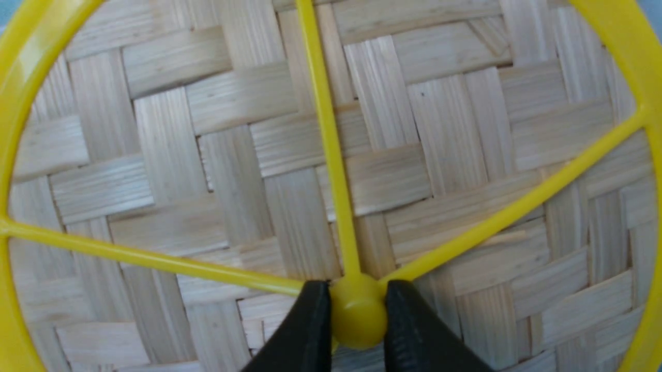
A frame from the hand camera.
What depth would a depth sensor at the camera report for pixel <565, 80>? No need to be exact. Reply in plain English.
=> Pixel <565, 80> is at a depth of 13 centimetres.
What's the range from the camera to the yellow knob at <357, 310>? No need to be exact. Reply in plain English.
=> The distance from the camera to the yellow knob at <357, 310> is 11 centimetres.
How far do you reckon pixel <72, 96> is from pixel <336, 27>? No need to be exact. Reply in plain English.
=> From pixel <72, 96> to pixel <336, 27> it is 7 centimetres.
Find the distance between pixel <284, 143> and the yellow knob at <357, 310>. No need to be exact. Reply in plain English.
=> The direct distance between pixel <284, 143> and the yellow knob at <357, 310> works out to 5 centimetres.
Range to pixel <214, 39>? No need to be exact. Reply in plain English.
=> Measured from the camera, pixel <214, 39> is 12 centimetres away.
What's the distance from my viewpoint to pixel <72, 96>? No need to be exact. Reply in plain English.
=> The camera sees pixel <72, 96> at a depth of 12 centimetres.
how far pixel <91, 164> from pixel <345, 227>
No need to be exact. Reply in plain English.
=> The segment joining pixel <91, 164> and pixel <345, 227> has a length of 7 centimetres.
